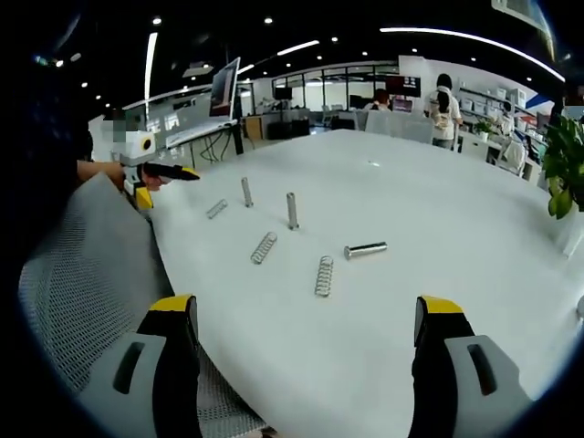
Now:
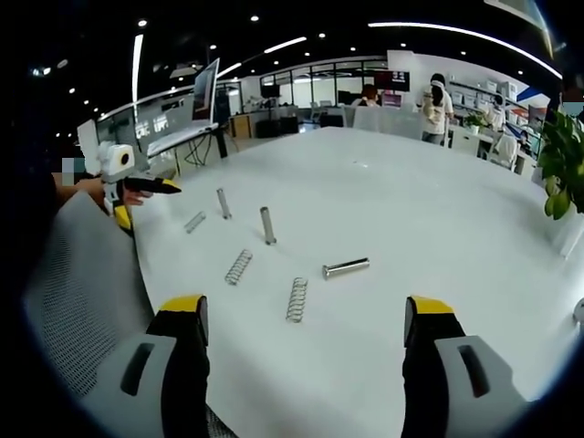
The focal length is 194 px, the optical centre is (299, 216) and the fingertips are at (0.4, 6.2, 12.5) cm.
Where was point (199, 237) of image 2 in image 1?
[221, 223]
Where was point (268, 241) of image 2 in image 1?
[292, 226]
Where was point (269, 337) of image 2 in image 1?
[296, 311]
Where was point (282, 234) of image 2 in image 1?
[304, 219]
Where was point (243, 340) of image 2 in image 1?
[269, 315]
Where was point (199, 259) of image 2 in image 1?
[222, 241]
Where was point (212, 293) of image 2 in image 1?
[236, 272]
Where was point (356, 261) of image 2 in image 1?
[375, 244]
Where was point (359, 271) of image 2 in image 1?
[378, 254]
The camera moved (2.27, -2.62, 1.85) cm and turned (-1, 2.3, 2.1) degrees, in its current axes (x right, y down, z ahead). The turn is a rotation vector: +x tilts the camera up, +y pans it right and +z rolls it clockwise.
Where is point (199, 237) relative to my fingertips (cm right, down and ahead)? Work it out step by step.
Same point in image 1: (221, 223)
Lens distortion: too large to triangulate
Estimated depth ≈ 31.0 cm
Right of the camera ≈ -17.8 cm
Down from the camera ≈ 3.8 cm
From the fingertips = (right, down, depth) - fingertips = (-17.8, 3.8, 31.0) - (0.4, 6.2, 12.5) = (-18.2, -2.4, 18.5) cm
Is that point where the fingertips would close? no
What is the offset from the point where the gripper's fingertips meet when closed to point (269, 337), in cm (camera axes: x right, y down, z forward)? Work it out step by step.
Same point in image 1: (296, 311)
Lens distortion: too large to triangulate
Estimated depth ≈ 16.5 cm
Right of the camera ≈ -3.0 cm
Down from the camera ≈ 12.1 cm
From the fingertips = (right, down, depth) - fingertips = (-3.0, 12.1, 16.5) - (0.4, 6.2, 12.5) = (-3.4, 5.9, 4.0) cm
Is that point where the fingertips would close? no
